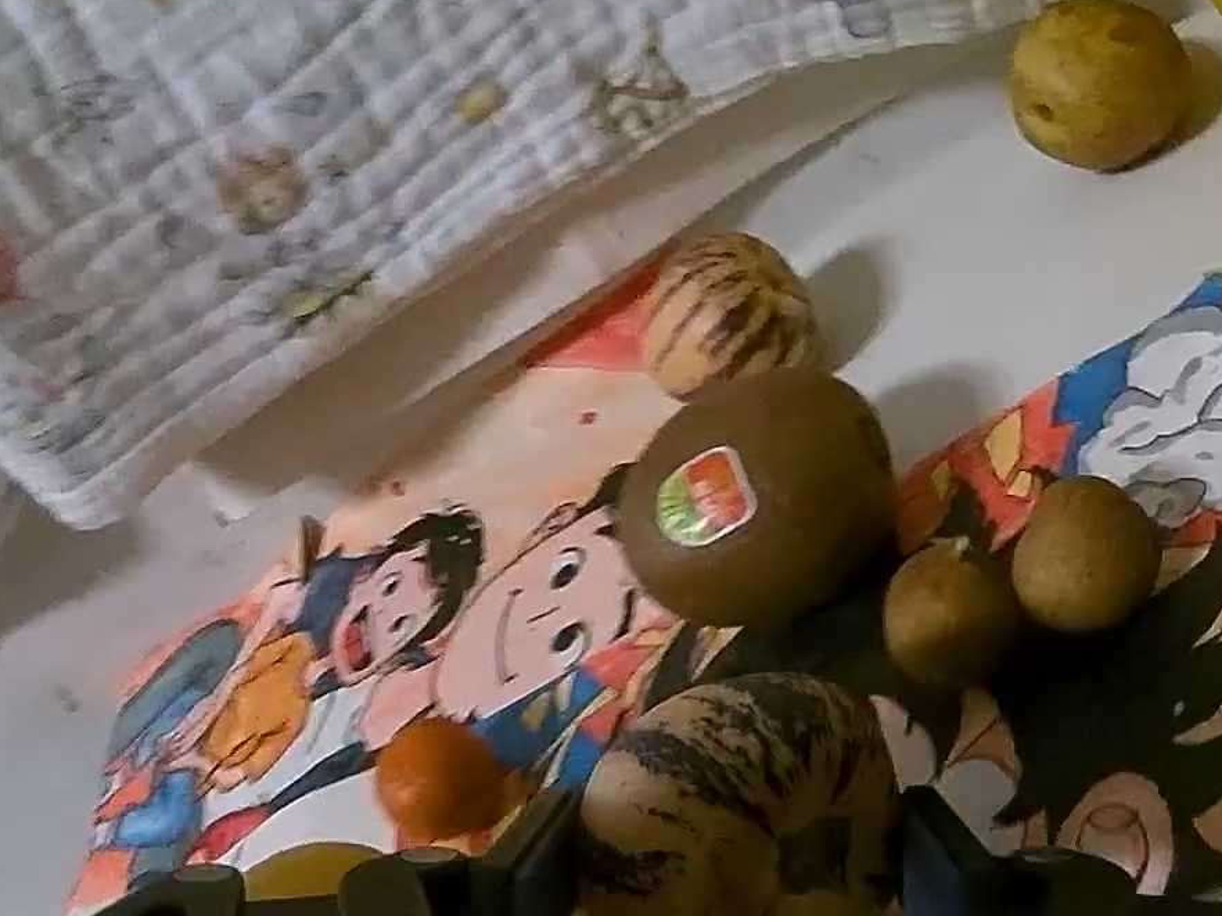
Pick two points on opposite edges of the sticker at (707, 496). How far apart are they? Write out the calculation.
Physical size ≈ 2.2 cm
Edges: (656, 523), (747, 477)
Apparent size = √((747 - 656)² + (523 - 477)²) = 102 px
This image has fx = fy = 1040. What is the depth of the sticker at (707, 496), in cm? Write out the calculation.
Depth = focal length · physical size / apparent size = 1040 · 2.2 / 102 = 22.4 cm
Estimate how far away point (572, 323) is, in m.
0.383
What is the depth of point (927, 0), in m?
0.283
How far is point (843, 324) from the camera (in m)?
0.314
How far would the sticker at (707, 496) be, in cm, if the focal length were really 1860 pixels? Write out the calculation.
Depth = focal length · physical size / apparent size = 1860 · 2.2 / 102 = 40.1 cm
